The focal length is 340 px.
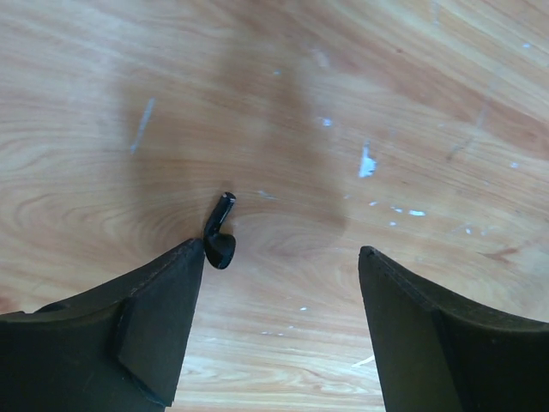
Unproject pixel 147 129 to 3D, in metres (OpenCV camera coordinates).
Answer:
(-0.049, -0.029, 0.123)

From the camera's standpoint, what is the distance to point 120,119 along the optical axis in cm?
11.9

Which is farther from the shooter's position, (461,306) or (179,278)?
(179,278)

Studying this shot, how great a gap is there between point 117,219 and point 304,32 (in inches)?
4.05

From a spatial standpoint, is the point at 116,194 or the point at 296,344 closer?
the point at 116,194

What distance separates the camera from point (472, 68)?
0.138 metres

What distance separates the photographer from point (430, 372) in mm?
76

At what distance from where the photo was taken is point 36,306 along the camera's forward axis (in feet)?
0.489

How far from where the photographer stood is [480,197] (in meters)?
0.173

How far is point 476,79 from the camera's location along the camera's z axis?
140 mm

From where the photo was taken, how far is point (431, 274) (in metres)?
0.193

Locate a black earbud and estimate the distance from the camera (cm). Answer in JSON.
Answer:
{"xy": [219, 239], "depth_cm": 15.0}

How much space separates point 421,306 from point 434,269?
0.404 feet

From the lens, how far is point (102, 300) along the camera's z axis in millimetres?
81

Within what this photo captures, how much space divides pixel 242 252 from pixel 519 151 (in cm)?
14.5

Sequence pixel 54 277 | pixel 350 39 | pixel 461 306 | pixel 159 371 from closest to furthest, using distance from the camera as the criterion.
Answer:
1. pixel 461 306
2. pixel 159 371
3. pixel 350 39
4. pixel 54 277

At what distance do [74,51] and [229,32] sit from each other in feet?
0.166

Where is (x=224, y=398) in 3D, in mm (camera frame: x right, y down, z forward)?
(-35, 119, 209)
